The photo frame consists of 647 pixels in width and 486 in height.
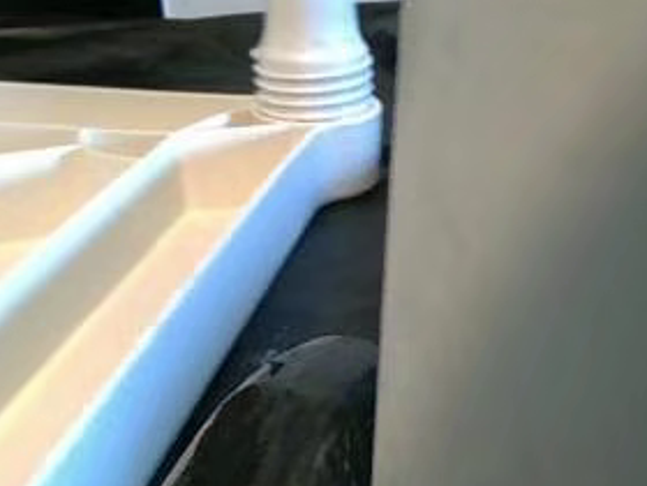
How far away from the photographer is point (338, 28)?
41.2 cm

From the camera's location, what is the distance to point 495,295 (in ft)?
0.191

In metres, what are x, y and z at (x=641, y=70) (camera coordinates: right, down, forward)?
(0.017, -0.009, 0.049)

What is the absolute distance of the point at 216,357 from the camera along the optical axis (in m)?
0.300

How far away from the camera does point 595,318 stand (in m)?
0.054

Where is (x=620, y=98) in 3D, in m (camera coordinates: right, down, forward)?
(0.016, -0.008, 0.050)

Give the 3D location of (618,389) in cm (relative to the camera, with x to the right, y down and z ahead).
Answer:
(1.8, 0.9, 5.4)

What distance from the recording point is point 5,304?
0.319 metres

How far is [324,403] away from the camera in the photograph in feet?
0.246

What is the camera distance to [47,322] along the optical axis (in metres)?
0.305

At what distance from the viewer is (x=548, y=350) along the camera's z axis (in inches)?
2.22

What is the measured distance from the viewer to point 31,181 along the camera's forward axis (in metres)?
0.385
